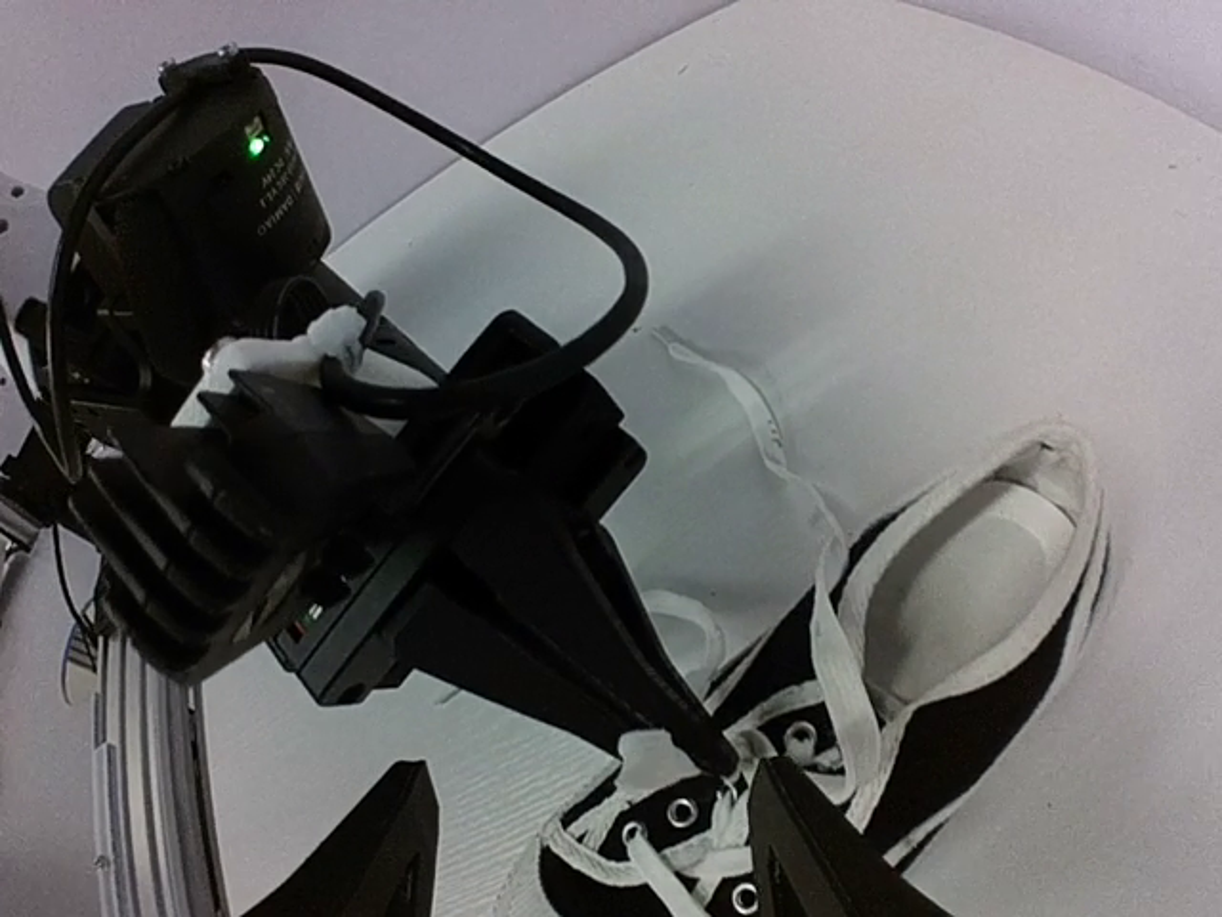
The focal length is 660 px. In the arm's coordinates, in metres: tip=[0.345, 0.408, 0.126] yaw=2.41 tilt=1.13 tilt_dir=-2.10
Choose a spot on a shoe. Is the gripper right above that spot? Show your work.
Shoe: at (913, 663)
Where the gripper would land: (752, 825)
Offset right in the image ≈ 0.059 m
Offset up in the image ≈ 0.038 m
Image right, in the arm's axes = (cos(yaw), sin(yaw)) = (cos(2.41), sin(2.41)) = (-0.744, 0.668)
Image up, in the arm's axes = (-sin(yaw), cos(yaw)) = (-0.668, -0.744)
Move = offset right × image right + offset up × image up = 0.059 × (-0.744, 0.668) + 0.038 × (-0.668, -0.744) = (-0.069, 0.011) m
Goal = tip + move = (0.345, 0.408) + (-0.069, 0.011) = (0.276, 0.419) m
Distance to move = √((-0.069)² + 0.011²) = 0.070 m
Lined up (within 0.02 m)? 0.070 ≥ 0.02, so no
